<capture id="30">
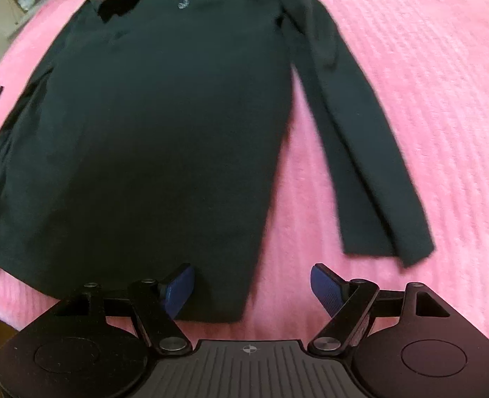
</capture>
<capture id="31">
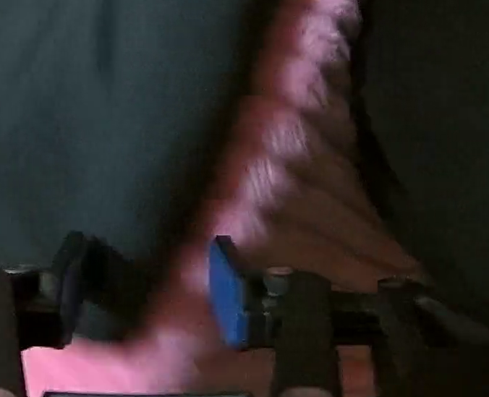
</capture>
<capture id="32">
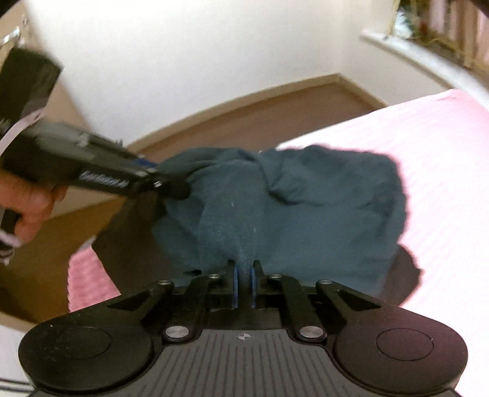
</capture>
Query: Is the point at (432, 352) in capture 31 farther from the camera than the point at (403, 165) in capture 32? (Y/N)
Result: N
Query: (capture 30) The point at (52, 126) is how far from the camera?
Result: Approx. 9 in
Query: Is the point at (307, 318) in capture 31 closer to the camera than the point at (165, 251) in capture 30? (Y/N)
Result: Y
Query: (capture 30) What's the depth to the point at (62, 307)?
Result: Approx. 3 in
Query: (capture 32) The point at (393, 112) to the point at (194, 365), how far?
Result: Approx. 23 in
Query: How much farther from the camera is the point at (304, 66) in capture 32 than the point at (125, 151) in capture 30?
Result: 46 in
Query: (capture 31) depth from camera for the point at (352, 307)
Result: Approx. 4 in
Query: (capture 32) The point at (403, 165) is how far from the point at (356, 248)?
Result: Approx. 9 in
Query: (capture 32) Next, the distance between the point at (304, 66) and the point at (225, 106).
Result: Approx. 25 in
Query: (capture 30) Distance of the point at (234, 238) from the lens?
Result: Approx. 7 in
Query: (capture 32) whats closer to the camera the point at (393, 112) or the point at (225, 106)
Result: The point at (393, 112)
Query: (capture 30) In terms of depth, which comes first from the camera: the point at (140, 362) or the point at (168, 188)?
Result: The point at (140, 362)
